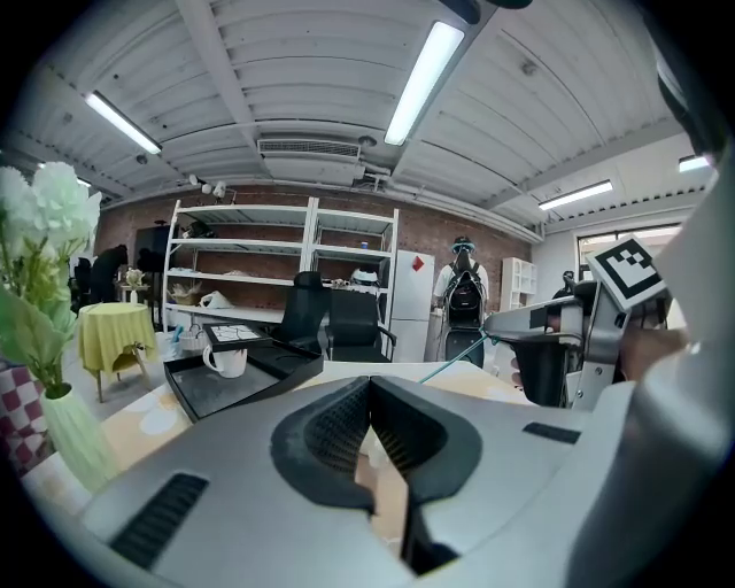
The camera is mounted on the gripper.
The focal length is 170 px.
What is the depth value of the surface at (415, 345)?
~2.08 m.
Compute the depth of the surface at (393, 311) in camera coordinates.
~2.00 m.
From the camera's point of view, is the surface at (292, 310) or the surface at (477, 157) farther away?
The surface at (477, 157).
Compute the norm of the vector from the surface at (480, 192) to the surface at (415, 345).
~2.76 m.
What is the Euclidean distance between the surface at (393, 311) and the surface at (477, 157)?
~2.31 m.
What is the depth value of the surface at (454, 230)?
~2.77 m.
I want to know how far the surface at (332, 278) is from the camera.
~2.38 m.
